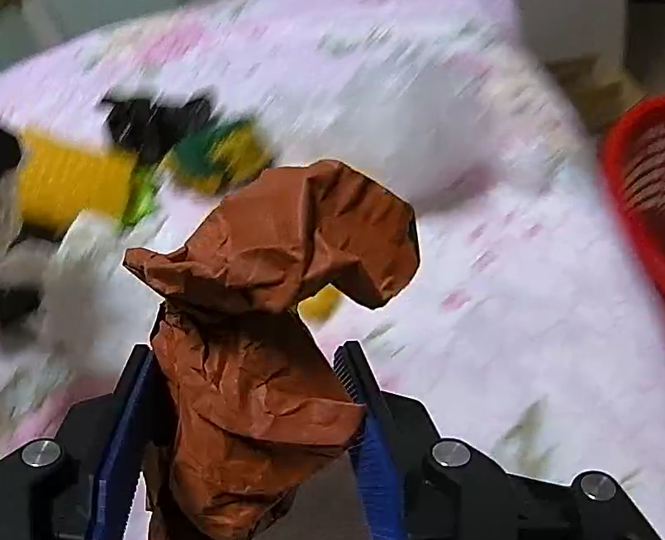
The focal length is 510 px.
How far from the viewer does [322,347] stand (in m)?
0.21

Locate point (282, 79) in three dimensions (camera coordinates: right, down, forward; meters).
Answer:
(-0.035, -0.144, 0.366)

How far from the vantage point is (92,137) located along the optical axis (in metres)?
0.38

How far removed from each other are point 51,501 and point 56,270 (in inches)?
7.23

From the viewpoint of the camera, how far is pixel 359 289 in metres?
0.10

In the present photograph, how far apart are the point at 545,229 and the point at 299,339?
156mm

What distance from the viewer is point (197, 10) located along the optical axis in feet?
1.67

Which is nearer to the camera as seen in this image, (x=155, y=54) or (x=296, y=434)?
(x=296, y=434)

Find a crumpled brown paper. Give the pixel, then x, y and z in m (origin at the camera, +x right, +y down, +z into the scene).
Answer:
[277,329], at (-0.012, 0.013, 0.108)

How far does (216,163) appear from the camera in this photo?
0.902 feet

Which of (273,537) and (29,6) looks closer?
(273,537)

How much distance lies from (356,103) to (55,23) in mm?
1312

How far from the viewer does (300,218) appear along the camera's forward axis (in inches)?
3.76

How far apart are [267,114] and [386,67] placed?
61mm

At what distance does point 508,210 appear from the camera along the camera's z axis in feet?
0.76

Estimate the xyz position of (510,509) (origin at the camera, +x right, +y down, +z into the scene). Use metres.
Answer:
(0.028, 0.037, 0.069)

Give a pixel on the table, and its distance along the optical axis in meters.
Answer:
[541,272], 0.207 meters

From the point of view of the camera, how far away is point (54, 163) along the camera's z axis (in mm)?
247

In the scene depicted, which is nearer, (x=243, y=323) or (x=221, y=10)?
(x=243, y=323)
